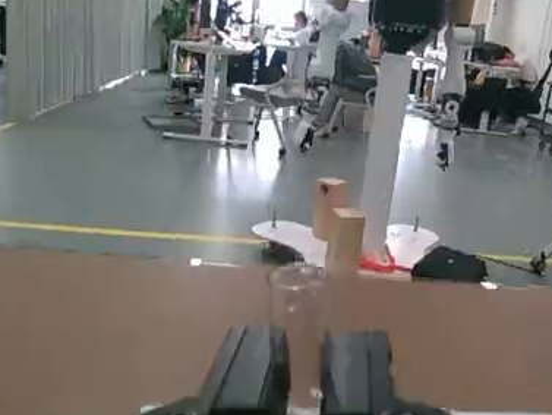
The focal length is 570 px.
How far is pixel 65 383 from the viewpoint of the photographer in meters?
0.36

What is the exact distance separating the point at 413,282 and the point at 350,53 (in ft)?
16.44

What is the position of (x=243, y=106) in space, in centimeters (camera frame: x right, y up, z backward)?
(-34.1, 111.3, -626.1)

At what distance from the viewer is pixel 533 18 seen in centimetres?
641.6

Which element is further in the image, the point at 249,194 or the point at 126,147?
the point at 126,147

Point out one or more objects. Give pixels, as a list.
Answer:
- test tube (297, 327)

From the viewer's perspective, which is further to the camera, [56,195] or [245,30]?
[245,30]

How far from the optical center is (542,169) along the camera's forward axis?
187.34 inches

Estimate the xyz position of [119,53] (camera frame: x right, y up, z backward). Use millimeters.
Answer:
(-1852, 1844, -6930)

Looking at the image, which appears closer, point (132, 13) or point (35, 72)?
point (35, 72)

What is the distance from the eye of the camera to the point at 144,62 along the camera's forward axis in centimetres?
776.1

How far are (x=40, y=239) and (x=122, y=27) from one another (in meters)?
4.99

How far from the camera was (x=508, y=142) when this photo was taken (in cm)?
591.3

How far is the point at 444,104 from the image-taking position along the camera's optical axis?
2089 millimetres

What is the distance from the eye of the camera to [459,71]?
202.0cm

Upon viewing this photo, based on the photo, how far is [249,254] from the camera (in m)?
2.50

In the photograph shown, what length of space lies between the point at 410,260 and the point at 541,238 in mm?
1241

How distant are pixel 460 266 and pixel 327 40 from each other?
91.5 cm
